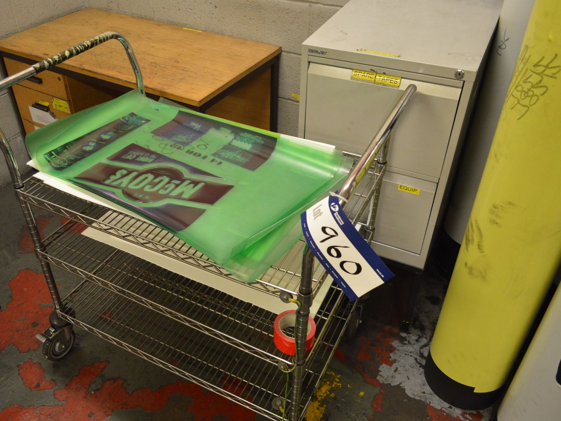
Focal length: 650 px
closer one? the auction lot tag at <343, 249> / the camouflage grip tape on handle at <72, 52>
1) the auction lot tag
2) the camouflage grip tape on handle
1
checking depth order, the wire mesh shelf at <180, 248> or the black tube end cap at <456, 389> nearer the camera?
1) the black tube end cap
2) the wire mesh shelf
2
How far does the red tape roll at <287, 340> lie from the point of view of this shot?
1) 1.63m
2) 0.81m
1
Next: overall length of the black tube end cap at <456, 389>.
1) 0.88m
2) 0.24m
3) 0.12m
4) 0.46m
2
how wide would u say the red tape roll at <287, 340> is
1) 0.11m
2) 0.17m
1
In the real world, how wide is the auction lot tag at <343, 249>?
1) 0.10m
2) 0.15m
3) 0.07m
1
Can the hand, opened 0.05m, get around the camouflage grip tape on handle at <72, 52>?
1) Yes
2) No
1
